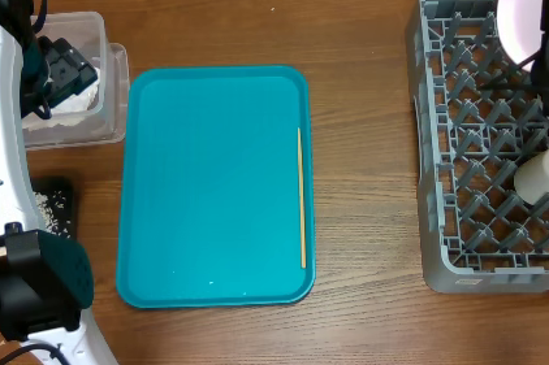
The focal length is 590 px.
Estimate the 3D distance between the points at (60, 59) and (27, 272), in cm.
31.3
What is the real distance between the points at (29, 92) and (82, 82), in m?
0.071
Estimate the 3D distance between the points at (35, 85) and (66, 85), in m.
0.047
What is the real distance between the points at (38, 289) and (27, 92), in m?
0.253
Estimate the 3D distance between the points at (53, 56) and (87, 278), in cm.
28.4
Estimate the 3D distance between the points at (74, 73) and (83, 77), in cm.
2.2
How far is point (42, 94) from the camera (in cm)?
65.7
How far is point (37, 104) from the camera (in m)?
0.662
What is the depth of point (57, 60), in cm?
68.0
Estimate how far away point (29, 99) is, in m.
0.652
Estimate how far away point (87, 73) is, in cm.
70.5
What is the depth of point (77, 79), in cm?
68.4
